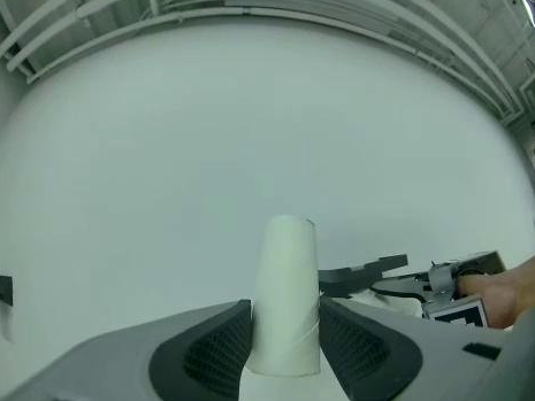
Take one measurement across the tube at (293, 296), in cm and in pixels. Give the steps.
Real span: about 4.3 cm
Edge pixels: (255, 296), (319, 296)
Apparent span = 319 - 255 = 64 px
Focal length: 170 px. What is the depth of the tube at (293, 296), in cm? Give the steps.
Depth = focal length * real span / apparent span = 170 * 4.3 / 64 = 11.4 cm
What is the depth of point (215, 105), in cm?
46.9
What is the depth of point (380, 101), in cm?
61.4
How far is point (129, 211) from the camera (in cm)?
32.9
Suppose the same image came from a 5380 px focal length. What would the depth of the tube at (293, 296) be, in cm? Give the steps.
Depth = focal length * real span / apparent span = 5380 * 4.3 / 64 = 361.5 cm
